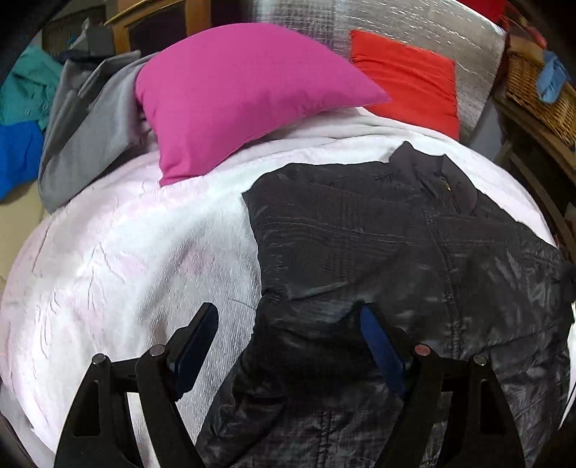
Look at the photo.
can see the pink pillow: 1
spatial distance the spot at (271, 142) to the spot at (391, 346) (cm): 32.9
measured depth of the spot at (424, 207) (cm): 21.9
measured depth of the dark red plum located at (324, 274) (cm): dark red plum not visible
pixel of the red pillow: (406, 79)
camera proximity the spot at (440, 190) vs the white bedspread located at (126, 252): white bedspread located at (126, 252)
